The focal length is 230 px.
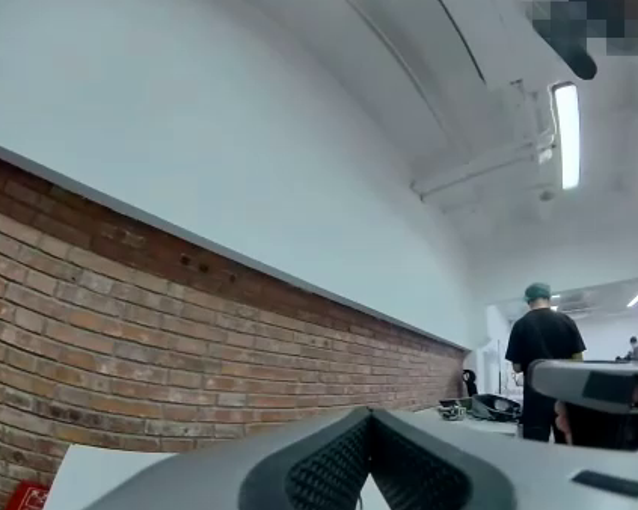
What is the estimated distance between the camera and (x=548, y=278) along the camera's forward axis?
2.161 metres

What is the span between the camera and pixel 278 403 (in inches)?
34.29

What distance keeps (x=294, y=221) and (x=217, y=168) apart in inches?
15.15

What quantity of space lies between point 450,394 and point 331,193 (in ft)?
8.090

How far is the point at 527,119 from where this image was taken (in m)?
1.378

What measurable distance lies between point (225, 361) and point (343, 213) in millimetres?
953

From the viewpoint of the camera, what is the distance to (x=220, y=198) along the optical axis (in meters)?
0.854

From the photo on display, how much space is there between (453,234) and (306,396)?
286.0cm

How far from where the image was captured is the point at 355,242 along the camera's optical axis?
1.317 meters

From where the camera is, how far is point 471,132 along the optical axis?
2003 mm

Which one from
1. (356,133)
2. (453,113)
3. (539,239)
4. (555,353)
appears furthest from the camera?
(539,239)

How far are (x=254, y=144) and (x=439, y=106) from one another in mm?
1914

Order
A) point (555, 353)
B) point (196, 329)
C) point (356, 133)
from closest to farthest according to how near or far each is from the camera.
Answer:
point (196, 329) < point (555, 353) < point (356, 133)

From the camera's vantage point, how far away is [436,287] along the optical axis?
1.995 m

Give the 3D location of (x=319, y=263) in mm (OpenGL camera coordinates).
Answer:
(-1, -38, -1087)

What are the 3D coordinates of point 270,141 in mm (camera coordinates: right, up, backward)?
(-240, 548, -1092)

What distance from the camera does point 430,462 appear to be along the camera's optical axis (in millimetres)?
49

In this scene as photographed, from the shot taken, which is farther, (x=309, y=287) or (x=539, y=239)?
(x=539, y=239)

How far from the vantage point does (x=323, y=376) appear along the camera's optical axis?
1.062 metres

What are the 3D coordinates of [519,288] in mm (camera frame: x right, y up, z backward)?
(2788, -376, -2426)

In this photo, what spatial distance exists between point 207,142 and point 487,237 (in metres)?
3.771

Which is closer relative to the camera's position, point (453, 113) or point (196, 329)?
point (196, 329)
